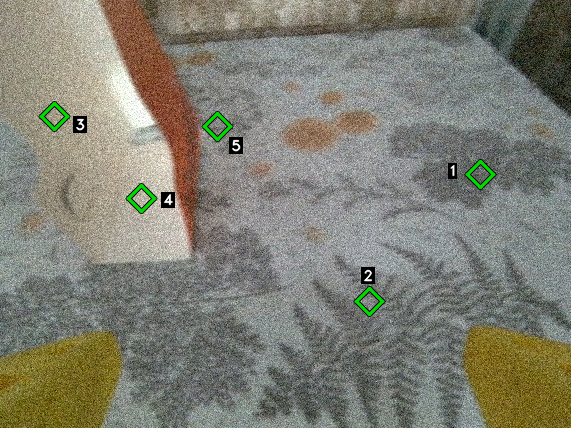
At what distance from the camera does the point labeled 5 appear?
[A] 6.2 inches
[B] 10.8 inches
B

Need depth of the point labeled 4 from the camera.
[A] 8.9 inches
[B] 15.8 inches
A

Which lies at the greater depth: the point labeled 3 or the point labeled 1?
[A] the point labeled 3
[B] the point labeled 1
B

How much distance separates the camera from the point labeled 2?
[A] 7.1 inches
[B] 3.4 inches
A

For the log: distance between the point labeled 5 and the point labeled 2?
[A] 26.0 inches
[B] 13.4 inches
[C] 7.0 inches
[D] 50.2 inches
C

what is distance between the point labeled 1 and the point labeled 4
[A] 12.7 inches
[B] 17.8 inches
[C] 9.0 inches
C

